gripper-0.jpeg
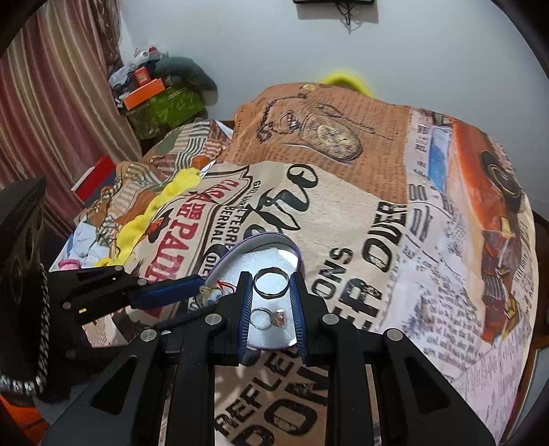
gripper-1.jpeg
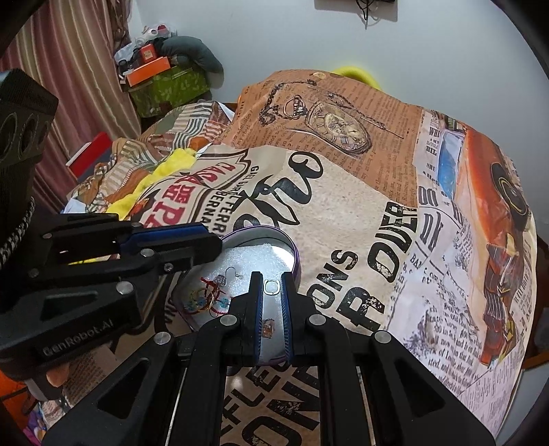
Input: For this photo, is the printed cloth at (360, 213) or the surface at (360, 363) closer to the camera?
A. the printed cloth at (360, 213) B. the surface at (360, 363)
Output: B
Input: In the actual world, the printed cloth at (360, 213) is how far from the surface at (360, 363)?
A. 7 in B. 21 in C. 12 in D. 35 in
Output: A
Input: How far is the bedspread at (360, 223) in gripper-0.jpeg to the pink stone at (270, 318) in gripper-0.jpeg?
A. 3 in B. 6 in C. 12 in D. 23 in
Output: B
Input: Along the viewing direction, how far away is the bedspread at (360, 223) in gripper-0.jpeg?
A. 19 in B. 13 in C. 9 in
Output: C
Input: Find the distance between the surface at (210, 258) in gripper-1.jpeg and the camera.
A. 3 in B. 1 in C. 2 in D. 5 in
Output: D
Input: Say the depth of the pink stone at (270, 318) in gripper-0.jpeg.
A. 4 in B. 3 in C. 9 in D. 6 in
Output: D
